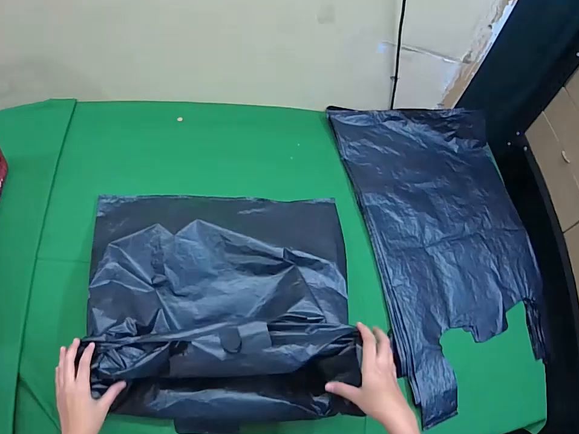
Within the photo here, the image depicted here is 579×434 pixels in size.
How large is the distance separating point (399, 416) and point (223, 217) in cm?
44.9

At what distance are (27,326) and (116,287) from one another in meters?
0.202

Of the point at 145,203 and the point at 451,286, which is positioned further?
the point at 451,286

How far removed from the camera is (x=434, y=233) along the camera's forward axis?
83.3 cm

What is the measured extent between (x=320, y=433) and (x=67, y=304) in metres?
0.517

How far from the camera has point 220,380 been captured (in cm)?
53.0

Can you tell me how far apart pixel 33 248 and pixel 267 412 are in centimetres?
54.5

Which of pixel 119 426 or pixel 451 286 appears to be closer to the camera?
pixel 119 426

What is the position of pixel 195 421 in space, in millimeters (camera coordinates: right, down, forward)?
(-139, 334, 523)

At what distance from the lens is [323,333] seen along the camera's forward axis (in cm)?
53.6

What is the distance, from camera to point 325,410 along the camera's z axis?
0.529 m

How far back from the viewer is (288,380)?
0.538m

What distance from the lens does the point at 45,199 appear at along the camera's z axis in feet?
2.185

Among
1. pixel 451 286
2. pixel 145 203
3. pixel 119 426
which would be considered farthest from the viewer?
pixel 451 286

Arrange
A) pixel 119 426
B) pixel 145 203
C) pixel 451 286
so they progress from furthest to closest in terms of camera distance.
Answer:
pixel 451 286
pixel 145 203
pixel 119 426

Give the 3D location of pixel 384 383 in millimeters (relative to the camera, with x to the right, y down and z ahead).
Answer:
(136, 214, 449)

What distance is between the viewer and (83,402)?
0.397m

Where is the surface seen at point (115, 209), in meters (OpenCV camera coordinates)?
(-0.341, -0.017, 0.675)

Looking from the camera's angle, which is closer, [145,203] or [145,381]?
[145,381]

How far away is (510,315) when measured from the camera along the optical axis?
0.775 m

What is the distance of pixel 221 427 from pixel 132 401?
0.499ft

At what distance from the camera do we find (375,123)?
93.4 cm

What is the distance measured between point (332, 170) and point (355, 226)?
14.2cm
